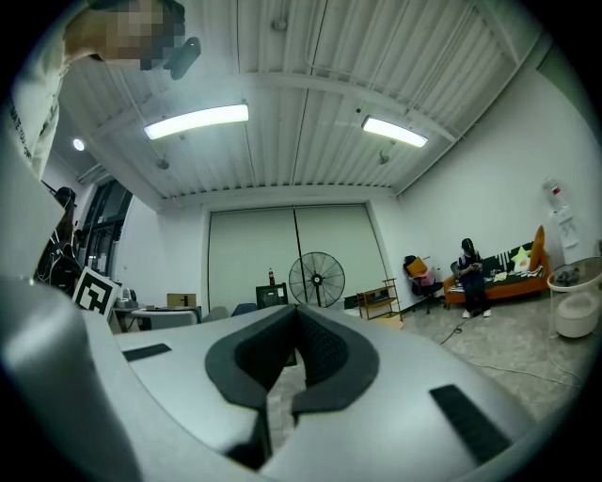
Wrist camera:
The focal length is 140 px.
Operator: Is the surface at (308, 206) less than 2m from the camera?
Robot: No.
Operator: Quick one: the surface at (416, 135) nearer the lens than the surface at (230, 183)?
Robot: Yes.
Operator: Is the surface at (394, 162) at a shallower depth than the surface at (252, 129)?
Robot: No.
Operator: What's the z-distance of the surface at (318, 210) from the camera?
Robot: Approximately 3.00m.
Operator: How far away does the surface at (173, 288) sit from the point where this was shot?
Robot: Approximately 1.91m.
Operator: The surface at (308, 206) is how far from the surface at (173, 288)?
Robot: Approximately 3.04m.
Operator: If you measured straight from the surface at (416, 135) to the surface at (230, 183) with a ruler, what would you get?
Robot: Approximately 3.08m.
